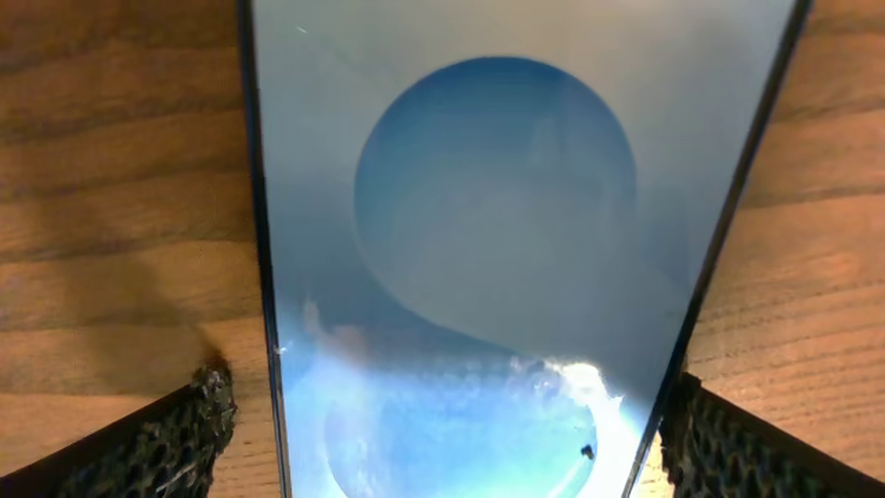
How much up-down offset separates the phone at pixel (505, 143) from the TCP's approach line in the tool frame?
5.5cm up
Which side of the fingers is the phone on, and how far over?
1.1cm right
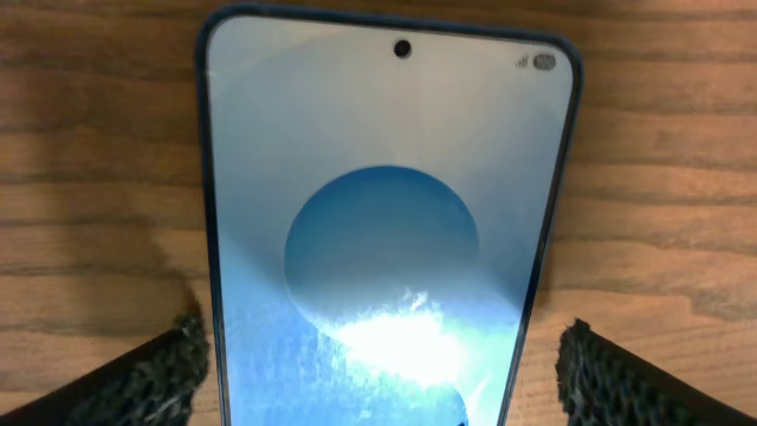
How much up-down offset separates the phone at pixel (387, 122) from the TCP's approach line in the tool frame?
5.3cm up
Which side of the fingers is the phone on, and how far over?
0.2cm right
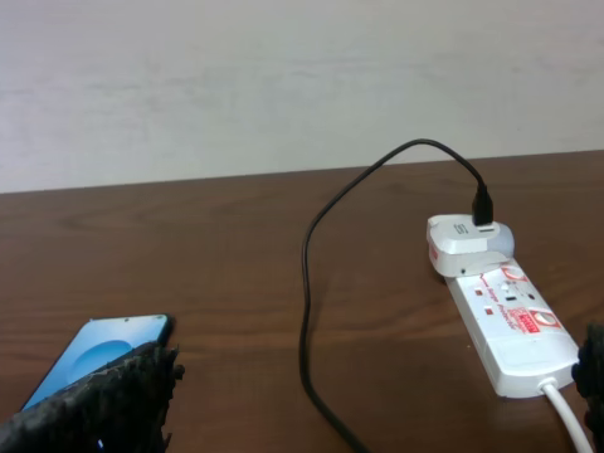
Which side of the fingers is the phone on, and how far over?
20.9cm left
